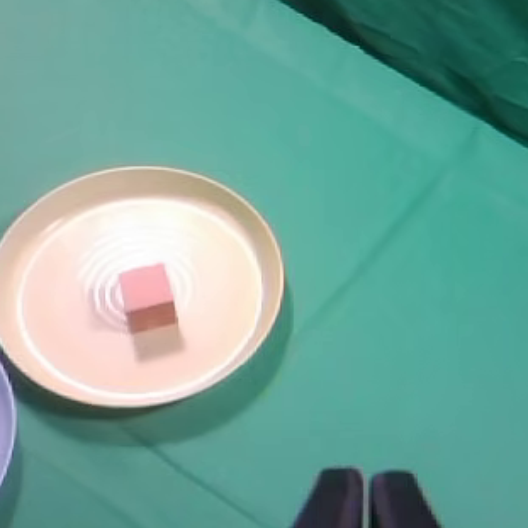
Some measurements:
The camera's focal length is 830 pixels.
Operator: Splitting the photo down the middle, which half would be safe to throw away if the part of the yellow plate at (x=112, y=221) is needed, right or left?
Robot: right
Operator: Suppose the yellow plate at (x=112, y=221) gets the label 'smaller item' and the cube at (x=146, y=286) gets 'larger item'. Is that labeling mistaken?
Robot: yes
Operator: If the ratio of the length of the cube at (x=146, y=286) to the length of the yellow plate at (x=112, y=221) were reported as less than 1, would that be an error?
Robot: no
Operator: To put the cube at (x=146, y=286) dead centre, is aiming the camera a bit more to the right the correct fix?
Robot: no
